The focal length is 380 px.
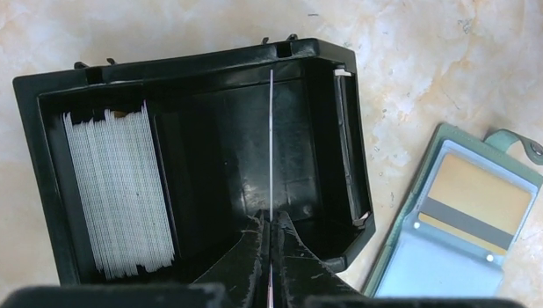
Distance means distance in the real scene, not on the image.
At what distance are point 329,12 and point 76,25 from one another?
166 mm

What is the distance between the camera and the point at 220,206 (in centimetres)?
25.4

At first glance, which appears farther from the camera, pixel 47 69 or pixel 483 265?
pixel 483 265

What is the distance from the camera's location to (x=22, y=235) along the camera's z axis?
243 millimetres

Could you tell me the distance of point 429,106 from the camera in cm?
28.4

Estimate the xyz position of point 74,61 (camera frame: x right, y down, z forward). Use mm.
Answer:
(-125, -59, 242)

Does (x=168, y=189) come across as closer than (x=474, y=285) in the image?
Yes

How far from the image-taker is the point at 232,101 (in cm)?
25.7

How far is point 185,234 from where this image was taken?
0.692ft

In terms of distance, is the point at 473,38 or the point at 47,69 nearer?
the point at 47,69

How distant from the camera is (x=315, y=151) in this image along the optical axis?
0.876ft

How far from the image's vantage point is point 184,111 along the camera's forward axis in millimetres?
239

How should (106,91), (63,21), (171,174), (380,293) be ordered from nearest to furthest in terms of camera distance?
1. (106,91)
2. (171,174)
3. (63,21)
4. (380,293)

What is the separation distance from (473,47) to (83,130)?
0.894 feet

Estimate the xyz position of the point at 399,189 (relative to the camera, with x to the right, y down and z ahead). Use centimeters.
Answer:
(9.6, 2.7, 28.4)

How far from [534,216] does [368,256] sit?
0.147m

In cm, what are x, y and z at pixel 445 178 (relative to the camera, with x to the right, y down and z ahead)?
(12.8, 1.8, 27.8)

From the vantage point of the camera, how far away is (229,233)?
254 mm

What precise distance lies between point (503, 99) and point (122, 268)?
0.966ft

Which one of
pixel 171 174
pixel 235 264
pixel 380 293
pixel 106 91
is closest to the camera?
pixel 235 264

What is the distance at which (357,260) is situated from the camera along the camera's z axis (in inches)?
11.13

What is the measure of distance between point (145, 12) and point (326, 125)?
5.38 inches
